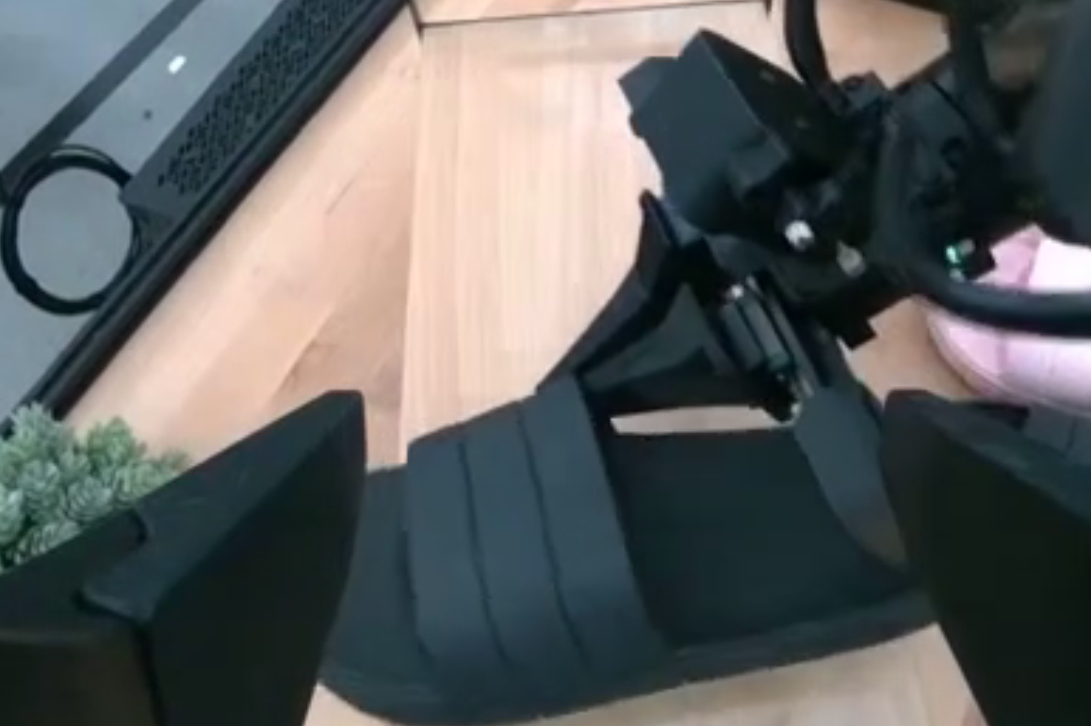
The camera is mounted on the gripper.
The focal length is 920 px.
Can I get the width of the strap located at (x=532, y=620) in centimetres?
approx. 7.4 cm
Where along the depth axis is the strap located at (x=532, y=620), counting from the camera in centimetres?
approx. 29.4 cm
